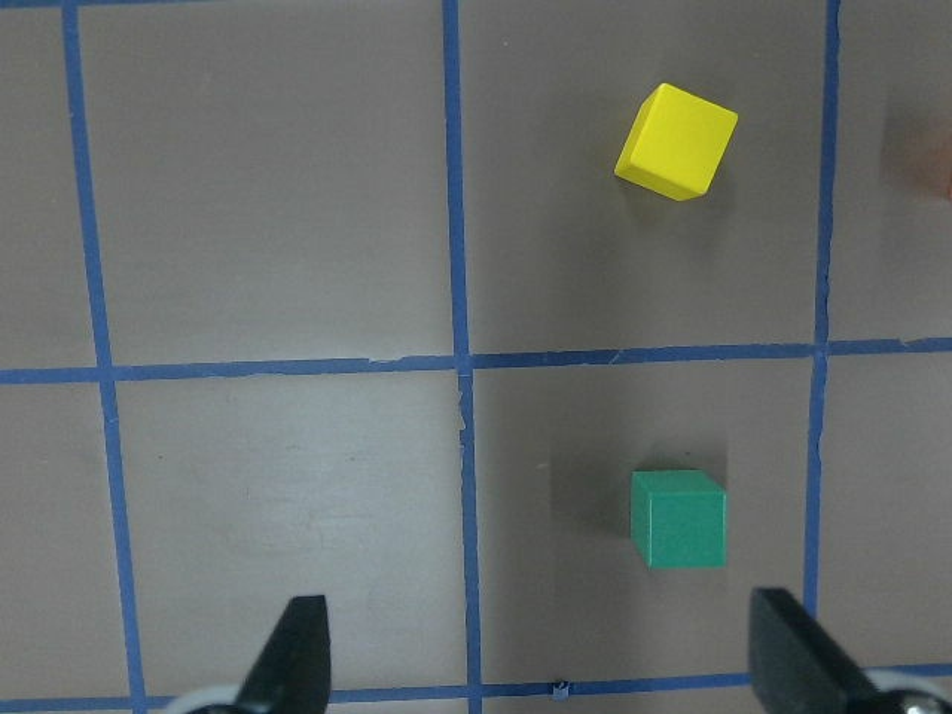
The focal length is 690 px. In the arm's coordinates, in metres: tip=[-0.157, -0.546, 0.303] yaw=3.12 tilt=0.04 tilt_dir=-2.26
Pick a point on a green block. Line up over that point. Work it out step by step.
Green block: at (679, 506)
Going straight down, the gripper lands at: (491, 406)
Offset right in the picture: about 0.113 m
Offset up in the picture: about -0.059 m
Picture right, in the arm's axes = (cos(yaw), sin(yaw)) = (cos(3.12), sin(3.12)) = (-1.000, 0.022)
Picture up, in the arm's axes = (-sin(yaw), cos(yaw)) = (-0.022, -1.000)
Move = offset right * picture right + offset up * picture up = 0.113 * (-1.000, 0.022) + (-0.059) * (-0.022, -1.000) = (-0.112, 0.061) m
Goal = tip + move = (-0.157, -0.546) + (-0.112, 0.061) = (-0.269, -0.485) m
Length of the move = sqrt((-0.112)^2 + 0.061^2) = 0.128 m
Lined up before moving (within 0.02 m)? 0.128 >= 0.02, so no
